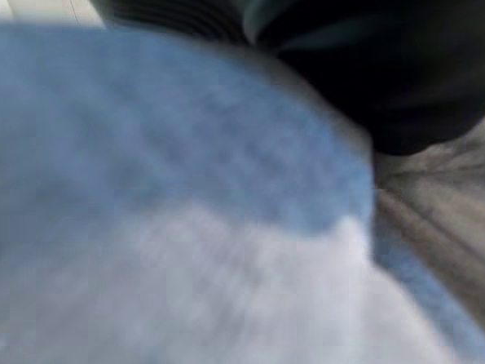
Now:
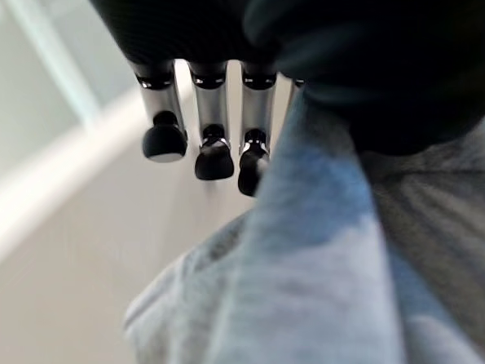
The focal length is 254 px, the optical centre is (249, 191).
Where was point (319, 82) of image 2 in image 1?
on the gripper
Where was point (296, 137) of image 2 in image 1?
moved
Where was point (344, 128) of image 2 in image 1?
moved
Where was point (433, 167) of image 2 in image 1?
moved
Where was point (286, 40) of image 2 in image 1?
on the gripper
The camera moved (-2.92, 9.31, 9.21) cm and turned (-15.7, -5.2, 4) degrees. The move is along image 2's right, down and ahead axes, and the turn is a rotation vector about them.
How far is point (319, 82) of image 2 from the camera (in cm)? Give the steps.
In image 1: it moves with the camera, so can't triangulate
Estimated depth ≈ 6.8 cm
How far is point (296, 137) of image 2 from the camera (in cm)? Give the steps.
In image 1: it moved, so can't triangulate
Estimated depth ≈ 7.6 cm
